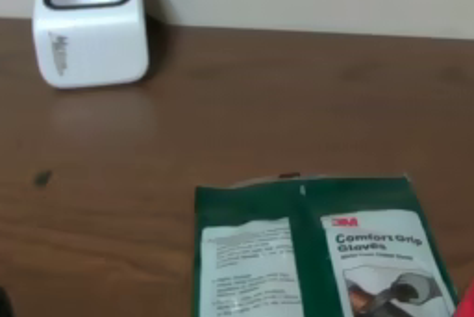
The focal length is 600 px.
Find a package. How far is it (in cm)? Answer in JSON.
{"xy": [323, 286], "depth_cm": 30.5}
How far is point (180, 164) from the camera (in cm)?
41.8
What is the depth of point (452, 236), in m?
0.361
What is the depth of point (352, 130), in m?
0.461
